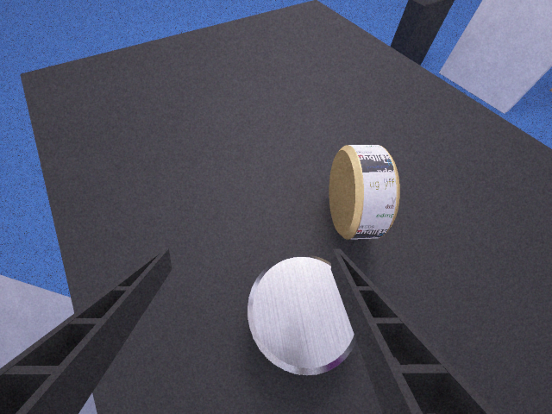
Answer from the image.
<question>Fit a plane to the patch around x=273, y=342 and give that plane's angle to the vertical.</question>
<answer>90°</answer>
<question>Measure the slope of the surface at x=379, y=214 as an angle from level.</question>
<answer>58°</answer>
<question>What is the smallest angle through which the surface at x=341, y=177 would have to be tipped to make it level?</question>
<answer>90°</answer>
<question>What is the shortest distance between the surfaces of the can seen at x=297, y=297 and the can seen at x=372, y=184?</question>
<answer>0.029 m</answer>
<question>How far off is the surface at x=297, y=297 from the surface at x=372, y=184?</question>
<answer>0.103 m</answer>
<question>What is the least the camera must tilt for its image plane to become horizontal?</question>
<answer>31°</answer>
